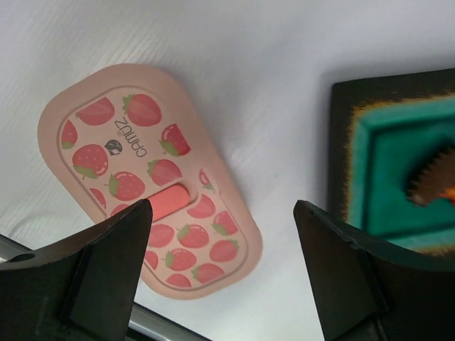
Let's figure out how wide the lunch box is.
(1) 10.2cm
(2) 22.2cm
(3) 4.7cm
1
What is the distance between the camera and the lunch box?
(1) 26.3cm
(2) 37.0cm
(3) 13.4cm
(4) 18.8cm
4
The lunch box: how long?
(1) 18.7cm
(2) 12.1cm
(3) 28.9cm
1
